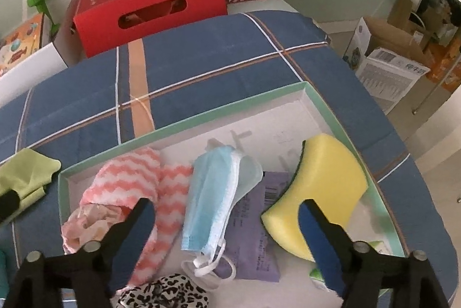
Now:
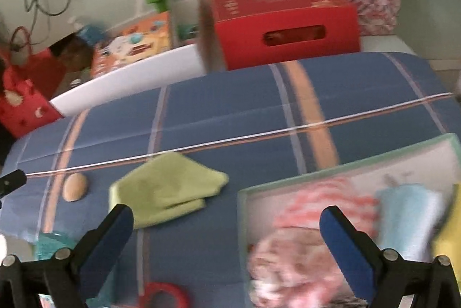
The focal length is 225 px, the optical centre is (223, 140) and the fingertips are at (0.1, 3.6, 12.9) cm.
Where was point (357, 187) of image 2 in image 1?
[171, 157]
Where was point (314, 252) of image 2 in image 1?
[99, 227]
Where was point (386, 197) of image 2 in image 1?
[196, 164]
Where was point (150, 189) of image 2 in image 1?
[9, 184]
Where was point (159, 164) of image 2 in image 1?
[13, 161]
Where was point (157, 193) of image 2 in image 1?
[14, 187]
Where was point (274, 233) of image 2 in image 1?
[75, 210]
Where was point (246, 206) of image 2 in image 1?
[67, 188]
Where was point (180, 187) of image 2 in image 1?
[29, 179]
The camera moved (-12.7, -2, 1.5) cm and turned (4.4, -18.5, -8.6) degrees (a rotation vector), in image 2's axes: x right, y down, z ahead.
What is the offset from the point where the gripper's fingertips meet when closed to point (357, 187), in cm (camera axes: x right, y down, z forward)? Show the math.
Same point in image 1: (171, 157)
Lens distortion: too large to triangulate
Depth by eye: about 21.1 cm
Right of the camera: about 14.7 cm
Down from the camera: about 5.2 cm
Offset = (right, down, depth) - fingertips = (14.7, 5.2, 21.1) - (0.1, 3.6, 12.9) = (14.6, 1.6, 8.2) cm
If I closed now, would that point be between the fingertips? no
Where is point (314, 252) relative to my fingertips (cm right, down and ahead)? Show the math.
Same point in image 1: (99, 227)
Lens distortion: too large to triangulate
Depth by eye: about 15.1 cm
Right of the camera: about 7.1 cm
Down from the camera: about 8.8 cm
Offset = (right, down, depth) - fingertips = (7.1, 8.8, 15.1) - (0.1, 3.6, 12.9) = (7.0, 5.2, 2.2) cm
If I closed now, would that point be between the fingertips? no
